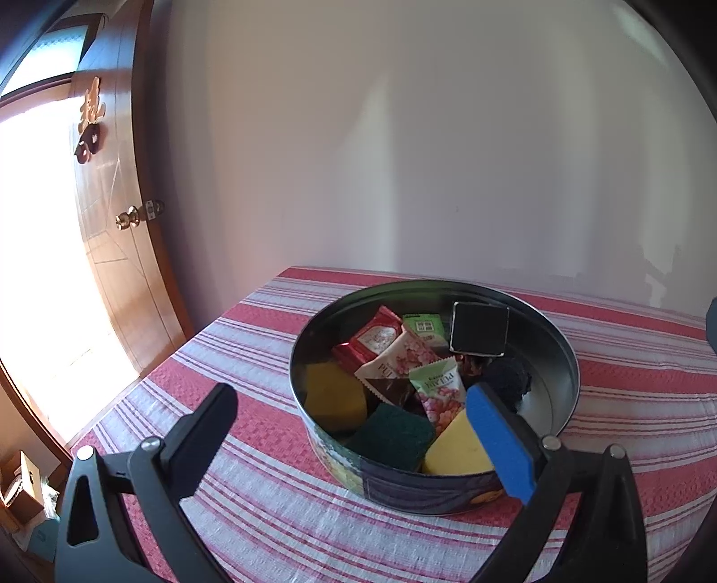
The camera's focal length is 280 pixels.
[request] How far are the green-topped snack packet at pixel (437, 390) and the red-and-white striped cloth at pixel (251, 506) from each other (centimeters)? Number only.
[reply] 18.8
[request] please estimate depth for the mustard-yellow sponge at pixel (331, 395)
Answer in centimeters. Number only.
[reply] 23.4
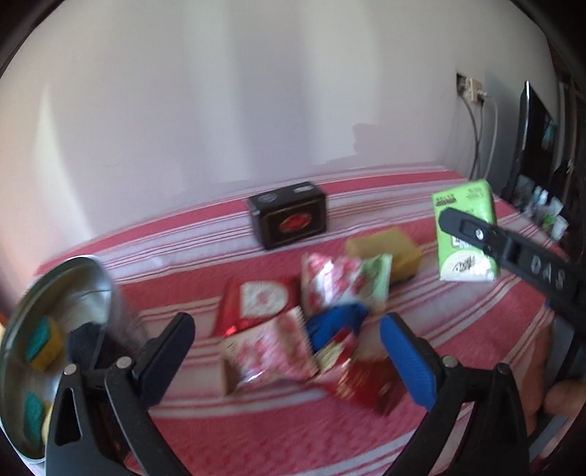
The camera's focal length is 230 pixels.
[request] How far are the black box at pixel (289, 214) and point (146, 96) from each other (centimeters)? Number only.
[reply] 34.3
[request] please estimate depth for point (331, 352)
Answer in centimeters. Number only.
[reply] 14.2
